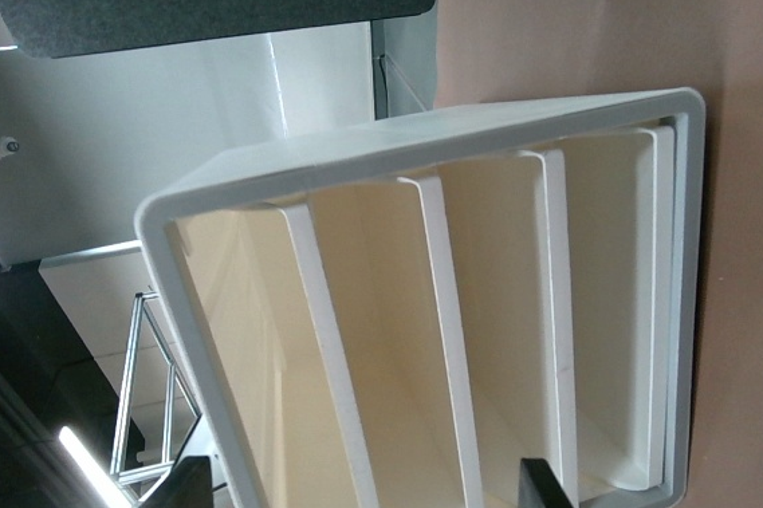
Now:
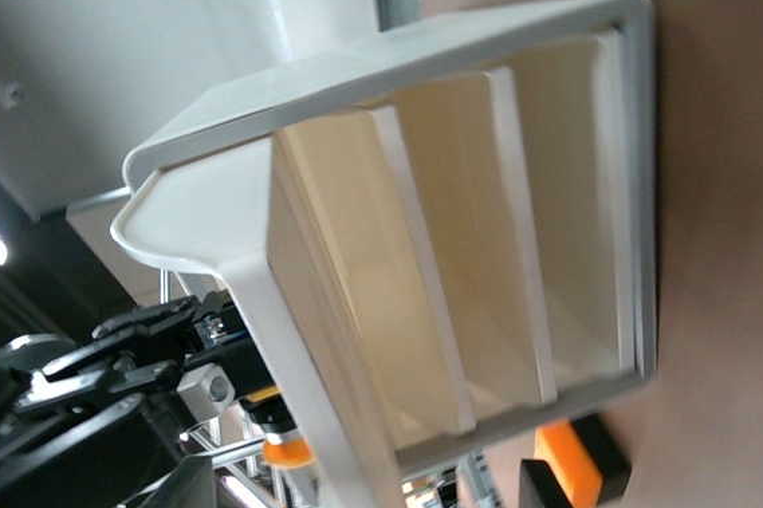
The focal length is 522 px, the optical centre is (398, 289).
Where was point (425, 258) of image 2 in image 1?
[453, 344]
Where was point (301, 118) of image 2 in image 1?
[341, 180]
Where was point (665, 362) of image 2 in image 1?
[698, 478]
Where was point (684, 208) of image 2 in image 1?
[731, 312]
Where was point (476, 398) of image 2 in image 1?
out of view
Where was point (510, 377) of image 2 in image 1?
hidden
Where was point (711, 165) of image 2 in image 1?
out of view
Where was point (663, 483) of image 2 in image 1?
out of view
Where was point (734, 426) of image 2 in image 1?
out of view
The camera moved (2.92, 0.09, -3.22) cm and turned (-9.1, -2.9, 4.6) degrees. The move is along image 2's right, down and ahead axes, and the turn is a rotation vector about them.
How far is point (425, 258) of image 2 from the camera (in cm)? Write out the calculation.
In image 1: (453, 344)
Lens distortion: small
Corrected for the turn = (453, 344) rotated by (9.1, 2.9, -4.6) degrees = (481, 255)
Parallax in x = 481 - 425 = 56 px
Pixels from centre = 481 - 398 = 83 px
Depth = (focal length * move right - pixels from centre * move ahead) / parallax = (522 * 2.92 - 83 * (-3.22)) / 56 = (1524.24 - (-267.26)) / 56 = 1791.5 / 56 = 32.0 cm
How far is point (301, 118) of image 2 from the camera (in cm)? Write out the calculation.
In image 1: (341, 180)
Lens distortion: small
Corrected for the turn = (341, 180) rotated by (9.1, 2.9, -4.6) degrees = (353, 95)
Parallax in x = 353 - 301 = 52 px
Pixels from centre = 353 - 398 = -45 px
Depth = (focal length * move right - pixels from centre * move ahead) / parallax = (522 * 2.92 - (-45) * (-3.22)) / 52 = (1524.24 - 144.9) / 52 = 1379.34 / 52 = 26.5 cm
